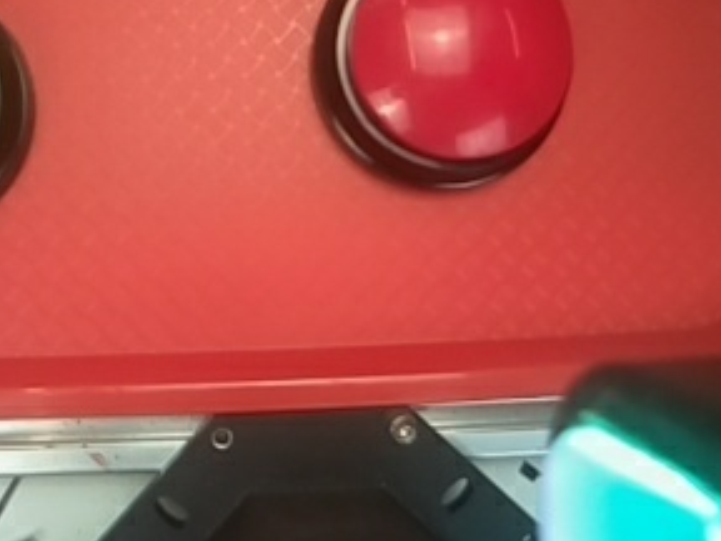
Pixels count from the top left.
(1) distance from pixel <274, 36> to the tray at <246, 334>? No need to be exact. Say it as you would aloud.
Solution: Eleven centimetres.
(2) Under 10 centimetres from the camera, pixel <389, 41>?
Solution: No.
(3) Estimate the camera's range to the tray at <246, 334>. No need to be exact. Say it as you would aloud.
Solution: Twenty-nine centimetres.
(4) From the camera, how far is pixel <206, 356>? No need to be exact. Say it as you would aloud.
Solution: Twenty-nine centimetres.
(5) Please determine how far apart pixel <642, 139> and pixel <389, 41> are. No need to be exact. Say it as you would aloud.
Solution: Eleven centimetres.
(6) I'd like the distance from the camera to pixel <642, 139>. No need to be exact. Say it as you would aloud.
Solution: Thirty-one centimetres.
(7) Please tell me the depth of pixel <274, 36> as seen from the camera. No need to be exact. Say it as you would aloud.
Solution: Twenty-nine centimetres.
